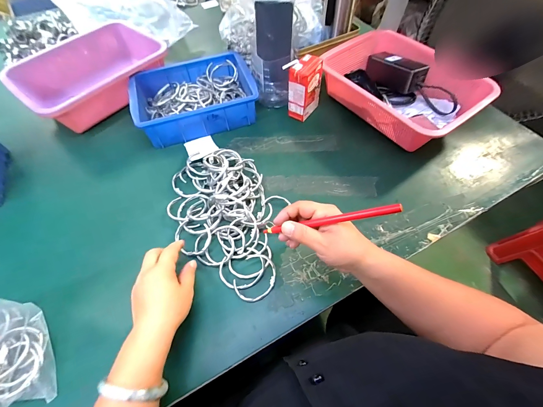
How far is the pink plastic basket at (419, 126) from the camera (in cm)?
53.2
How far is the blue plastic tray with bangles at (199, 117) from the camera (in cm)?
54.4
